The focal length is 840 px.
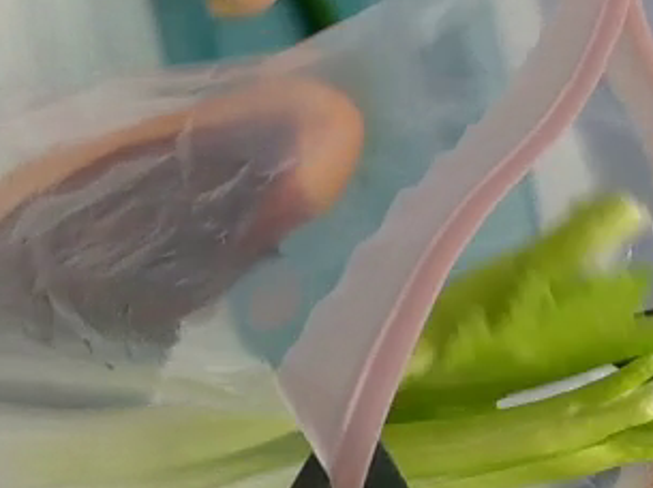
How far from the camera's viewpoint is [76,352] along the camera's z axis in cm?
33.4

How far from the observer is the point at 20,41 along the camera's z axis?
17.90 inches

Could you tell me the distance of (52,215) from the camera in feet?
1.163

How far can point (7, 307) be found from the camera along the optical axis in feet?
1.115

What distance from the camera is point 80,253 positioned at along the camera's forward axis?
0.346 meters
